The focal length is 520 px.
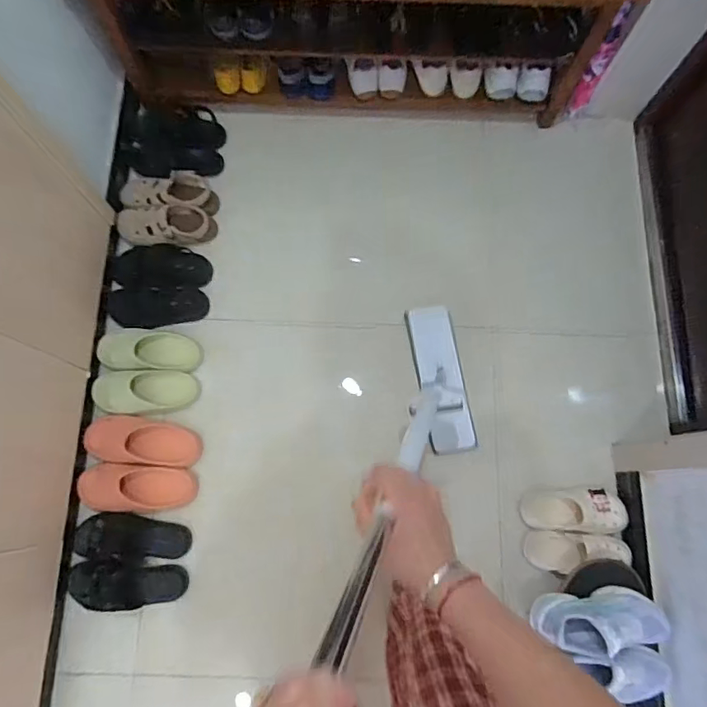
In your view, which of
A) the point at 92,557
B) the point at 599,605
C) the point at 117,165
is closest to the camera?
the point at 599,605

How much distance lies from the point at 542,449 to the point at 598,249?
570 millimetres

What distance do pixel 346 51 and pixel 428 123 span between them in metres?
0.274

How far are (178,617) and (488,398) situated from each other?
0.844m

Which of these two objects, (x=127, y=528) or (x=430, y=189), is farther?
(x=430, y=189)

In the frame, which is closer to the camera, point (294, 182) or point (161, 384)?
point (161, 384)

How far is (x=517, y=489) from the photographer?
1.161m

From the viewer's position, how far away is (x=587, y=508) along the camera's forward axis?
1117mm

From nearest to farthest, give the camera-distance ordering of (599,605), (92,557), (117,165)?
(599,605) → (92,557) → (117,165)

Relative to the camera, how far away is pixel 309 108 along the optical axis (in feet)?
4.492

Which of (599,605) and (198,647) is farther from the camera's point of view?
(198,647)

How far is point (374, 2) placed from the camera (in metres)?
1.191

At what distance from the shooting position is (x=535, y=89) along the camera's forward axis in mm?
1304

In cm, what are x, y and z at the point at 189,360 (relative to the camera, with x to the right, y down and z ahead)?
(-38.7, 1.7, 122.6)

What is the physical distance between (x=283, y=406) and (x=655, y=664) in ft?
3.058

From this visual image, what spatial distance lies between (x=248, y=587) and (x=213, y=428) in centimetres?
36.7

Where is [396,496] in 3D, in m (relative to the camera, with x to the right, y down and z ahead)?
(0.043, 0.142, 0.513)

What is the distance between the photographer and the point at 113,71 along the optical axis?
1.257 m

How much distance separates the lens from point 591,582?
104.2cm

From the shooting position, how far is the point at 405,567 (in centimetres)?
48.9

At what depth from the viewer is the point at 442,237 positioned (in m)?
1.417

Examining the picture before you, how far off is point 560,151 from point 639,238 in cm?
31.4

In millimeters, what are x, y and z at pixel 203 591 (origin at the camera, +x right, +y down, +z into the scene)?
(-331, 524, 1141)
